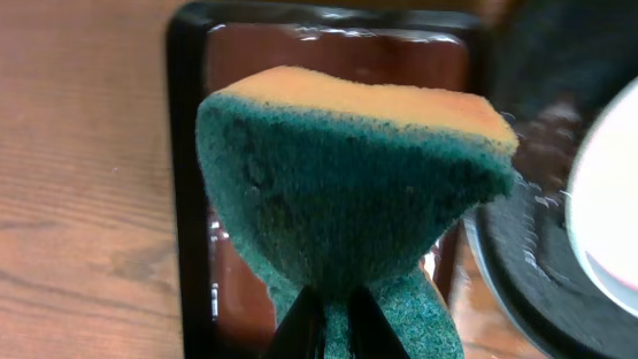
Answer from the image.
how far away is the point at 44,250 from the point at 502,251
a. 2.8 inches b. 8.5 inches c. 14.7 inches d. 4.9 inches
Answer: c.
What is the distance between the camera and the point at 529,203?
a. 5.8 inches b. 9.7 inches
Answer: b.
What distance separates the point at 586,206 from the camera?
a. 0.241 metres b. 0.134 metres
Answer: a.
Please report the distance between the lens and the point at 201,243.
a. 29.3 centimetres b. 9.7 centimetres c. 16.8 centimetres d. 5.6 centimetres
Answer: a.
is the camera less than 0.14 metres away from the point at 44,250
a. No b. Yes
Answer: a.
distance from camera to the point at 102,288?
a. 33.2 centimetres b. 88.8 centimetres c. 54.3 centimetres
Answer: a.
